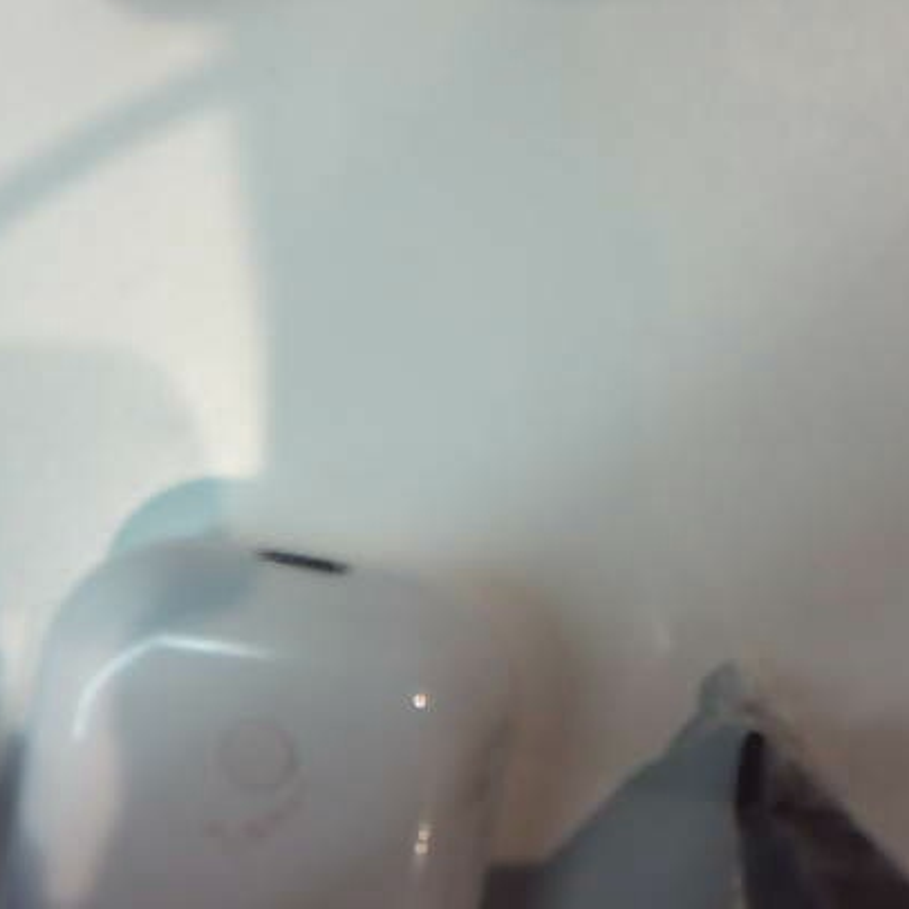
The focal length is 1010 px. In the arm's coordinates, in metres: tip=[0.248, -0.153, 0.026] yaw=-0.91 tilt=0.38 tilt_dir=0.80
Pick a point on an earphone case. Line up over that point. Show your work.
Earphone case: at (265, 733)
Going straight down, the gripper lands at: (338, 781)
Error right in the picture ≈ -0.005 m
Error up in the picture ≈ 0.010 m
Picture right, in the arm's axes = (cos(yaw), sin(yaw)) = (cos(-0.91), sin(-0.91)) = (0.614, -0.790)
Picture up, in the arm's axes = (-sin(yaw), cos(yaw)) = (0.790, 0.614)
Move = error right × picture right + error up × picture up = -0.005 × (0.614, -0.790) + 0.010 × (0.790, 0.614) = (0.005, 0.010) m
Goal = tip + move = (0.248, -0.153) + (0.005, 0.010) = (0.253, -0.143) m
Distance to move = √(0.005² + 0.010²) = 0.011 m
Lined up before the move (within 0.02 m)? 0.011 < 0.02, so yes
